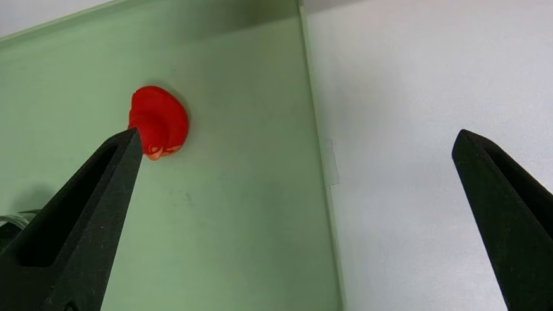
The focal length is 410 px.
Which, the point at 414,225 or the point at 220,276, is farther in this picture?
the point at 220,276

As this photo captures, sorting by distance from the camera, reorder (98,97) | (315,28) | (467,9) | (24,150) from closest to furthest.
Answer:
(467,9)
(315,28)
(98,97)
(24,150)

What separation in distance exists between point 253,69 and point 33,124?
0.21 m

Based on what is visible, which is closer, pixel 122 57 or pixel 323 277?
pixel 323 277

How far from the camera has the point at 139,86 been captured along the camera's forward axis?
0.32m

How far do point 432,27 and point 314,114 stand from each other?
9.1 centimetres

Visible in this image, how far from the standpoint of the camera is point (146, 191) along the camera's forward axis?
1.052 ft

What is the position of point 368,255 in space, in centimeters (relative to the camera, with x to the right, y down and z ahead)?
(6.1, 6.7, 27.4)

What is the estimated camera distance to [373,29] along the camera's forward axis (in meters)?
0.27

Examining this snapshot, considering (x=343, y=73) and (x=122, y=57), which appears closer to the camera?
(x=343, y=73)

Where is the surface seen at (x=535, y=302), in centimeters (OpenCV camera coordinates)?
(5.0, 2.8, 8.0)

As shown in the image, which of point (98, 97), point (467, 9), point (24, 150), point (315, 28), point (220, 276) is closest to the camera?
point (467, 9)

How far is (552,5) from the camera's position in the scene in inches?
9.48

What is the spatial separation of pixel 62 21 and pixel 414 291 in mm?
338

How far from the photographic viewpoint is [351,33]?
0.27 metres

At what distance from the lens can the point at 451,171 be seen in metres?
0.26

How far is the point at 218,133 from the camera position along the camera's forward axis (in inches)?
11.86

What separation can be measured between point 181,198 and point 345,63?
15.6 centimetres

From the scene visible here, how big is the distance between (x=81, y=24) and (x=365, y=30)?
0.23 m

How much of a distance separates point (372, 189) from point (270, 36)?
12.6cm

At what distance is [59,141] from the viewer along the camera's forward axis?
13.56 inches

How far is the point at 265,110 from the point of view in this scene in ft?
0.95

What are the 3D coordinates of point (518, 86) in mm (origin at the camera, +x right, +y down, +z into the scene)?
(142, -41, 247)
